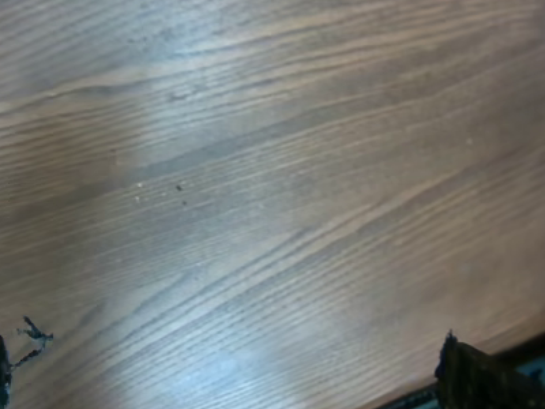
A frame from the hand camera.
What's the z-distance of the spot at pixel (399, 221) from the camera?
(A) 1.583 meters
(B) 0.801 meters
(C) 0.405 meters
(C)
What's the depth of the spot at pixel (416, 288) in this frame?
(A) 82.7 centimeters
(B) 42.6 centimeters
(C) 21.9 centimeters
(B)
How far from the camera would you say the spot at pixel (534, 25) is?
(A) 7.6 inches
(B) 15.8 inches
(B)
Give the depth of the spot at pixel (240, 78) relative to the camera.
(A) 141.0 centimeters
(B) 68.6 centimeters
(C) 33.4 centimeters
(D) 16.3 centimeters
(C)
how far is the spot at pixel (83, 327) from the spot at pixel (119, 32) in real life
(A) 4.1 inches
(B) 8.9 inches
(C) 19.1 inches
(B)
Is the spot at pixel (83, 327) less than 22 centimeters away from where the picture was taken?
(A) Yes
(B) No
(B)
